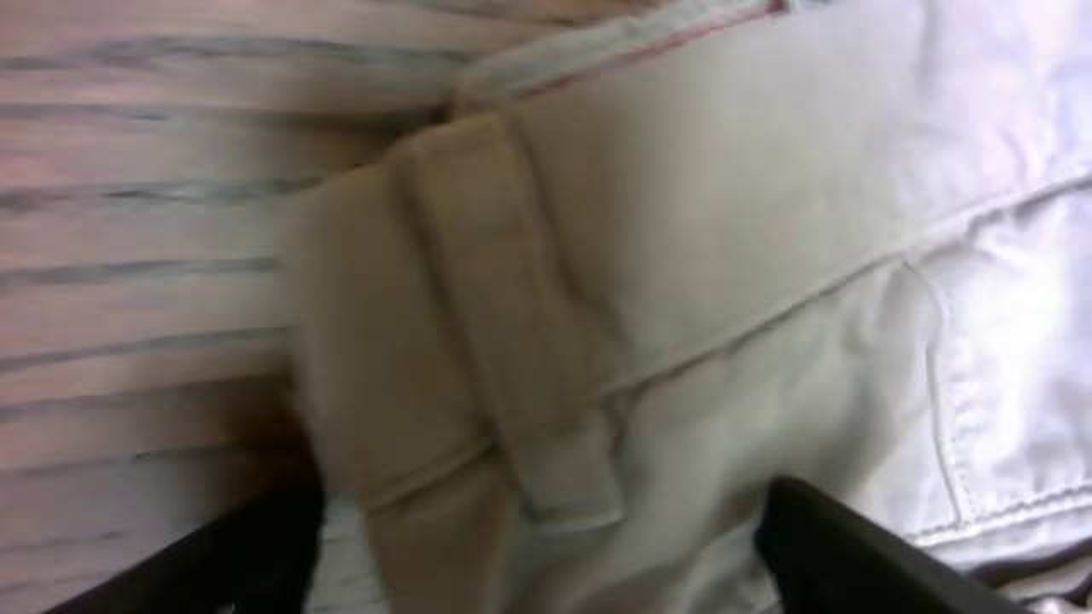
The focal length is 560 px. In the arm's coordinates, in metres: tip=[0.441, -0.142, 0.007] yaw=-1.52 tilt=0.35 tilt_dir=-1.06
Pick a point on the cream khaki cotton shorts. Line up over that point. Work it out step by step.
Cream khaki cotton shorts: pixel (1000, 341)
Going straight down, the gripper lands at: (539, 507)
Offset right in the image ≈ 0.071 m
Offset up in the image ≈ 0.030 m
Image right, in the arm's axes = (cos(yaw), sin(yaw)) = (cos(-1.52), sin(-1.52)) = (0.051, -0.999)
Image up, in the arm's axes = (-sin(yaw), cos(yaw)) = (0.999, 0.051)
Move = offset right × image right + offset up × image up = 0.071 × (0.051, -0.999) + 0.030 × (0.999, 0.051) = (0.034, -0.069) m
New position = tip + move = (0.441, -0.142) + (0.034, -0.069) = (0.475, -0.211) m
Distance to move = √(0.034² + (-0.069)²) = 0.077 m
Lined up already (within 0.02 m)? 0.077 ≥ 0.02, so no
